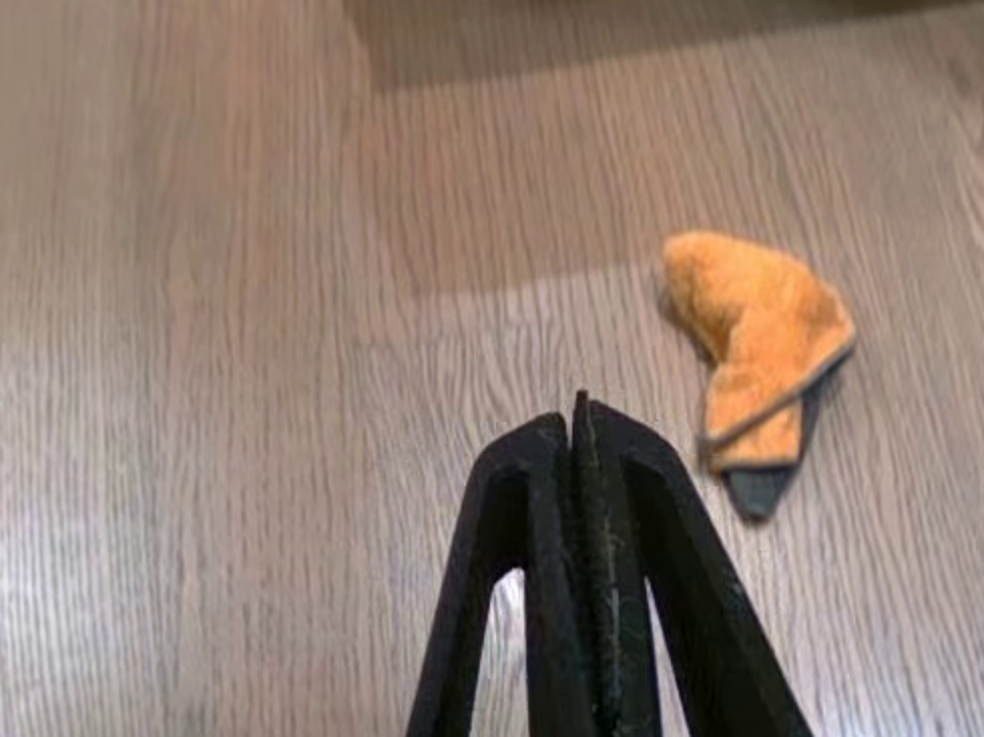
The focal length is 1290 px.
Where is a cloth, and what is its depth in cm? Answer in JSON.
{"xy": [760, 344], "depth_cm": 70.0}
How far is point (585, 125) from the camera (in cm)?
81.9
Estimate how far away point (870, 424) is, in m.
0.739
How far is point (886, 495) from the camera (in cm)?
72.3
